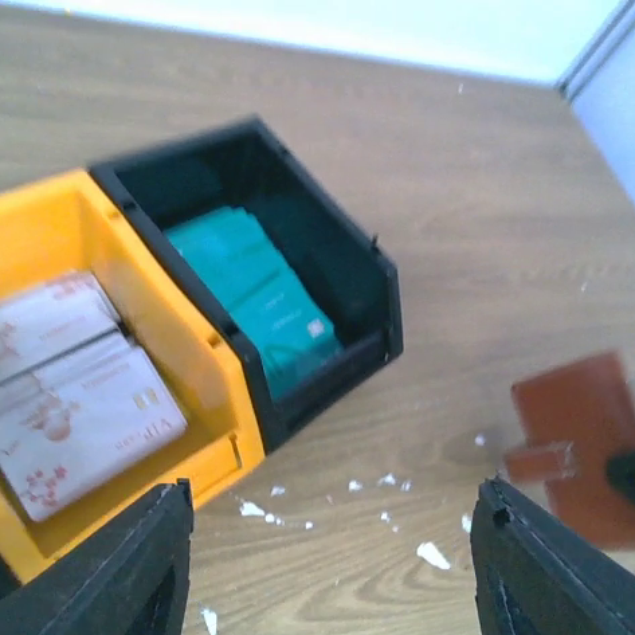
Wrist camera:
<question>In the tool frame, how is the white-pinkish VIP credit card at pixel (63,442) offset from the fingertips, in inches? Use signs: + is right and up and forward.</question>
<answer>[-5.3, -3.7, 5.7]</answer>
